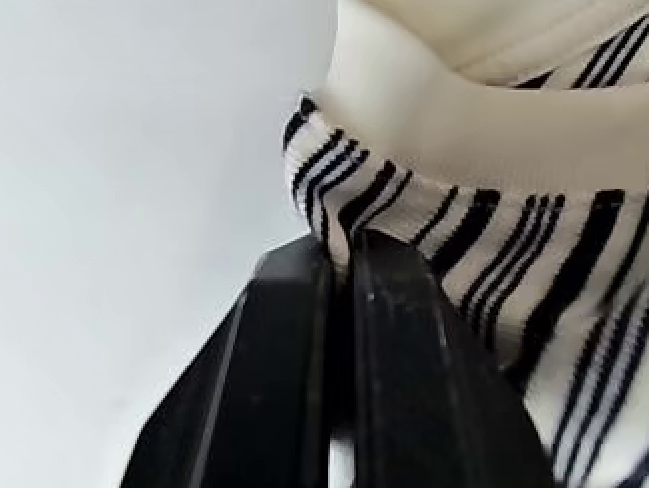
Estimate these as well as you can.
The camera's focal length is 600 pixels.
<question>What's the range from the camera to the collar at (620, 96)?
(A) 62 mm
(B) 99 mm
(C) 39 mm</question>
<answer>(B)</answer>
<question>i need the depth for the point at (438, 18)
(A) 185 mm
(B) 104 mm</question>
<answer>(B)</answer>
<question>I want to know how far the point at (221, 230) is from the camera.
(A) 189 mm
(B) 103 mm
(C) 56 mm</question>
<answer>(B)</answer>
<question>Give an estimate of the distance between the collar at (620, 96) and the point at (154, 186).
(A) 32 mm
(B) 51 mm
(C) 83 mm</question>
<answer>(C)</answer>
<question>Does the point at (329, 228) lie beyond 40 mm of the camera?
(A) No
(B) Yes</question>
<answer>(B)</answer>
